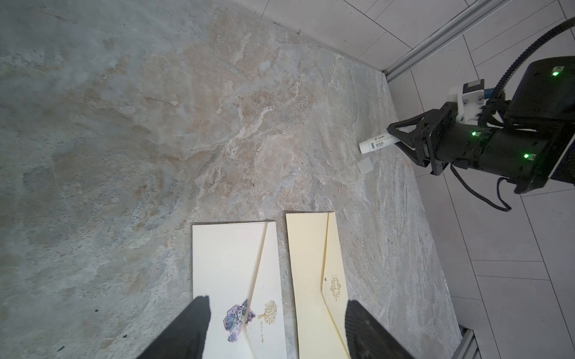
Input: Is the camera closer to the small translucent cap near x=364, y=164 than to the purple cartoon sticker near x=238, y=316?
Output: no
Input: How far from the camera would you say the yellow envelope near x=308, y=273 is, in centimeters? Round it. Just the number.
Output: 29
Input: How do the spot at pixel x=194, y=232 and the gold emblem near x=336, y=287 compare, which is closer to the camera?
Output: spot at pixel x=194, y=232
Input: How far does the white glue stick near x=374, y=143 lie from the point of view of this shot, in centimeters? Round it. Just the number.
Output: 42
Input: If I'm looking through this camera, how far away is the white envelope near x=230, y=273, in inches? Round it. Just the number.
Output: 9
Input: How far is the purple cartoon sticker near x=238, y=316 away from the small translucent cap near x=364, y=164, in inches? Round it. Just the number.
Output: 14
